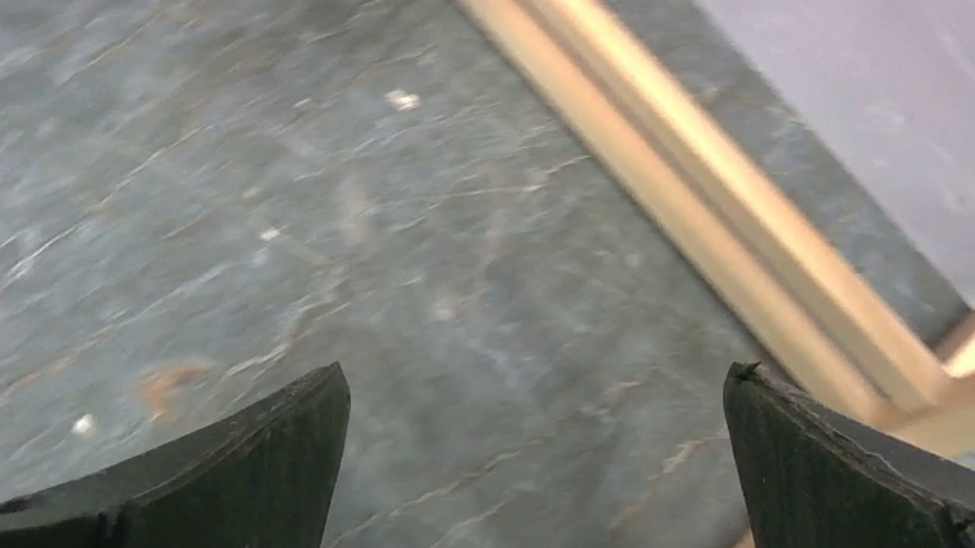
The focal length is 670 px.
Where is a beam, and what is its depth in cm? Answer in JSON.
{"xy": [784, 240], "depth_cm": 20.7}
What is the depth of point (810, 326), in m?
0.222
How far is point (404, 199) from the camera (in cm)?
22.3
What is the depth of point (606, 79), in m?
0.232
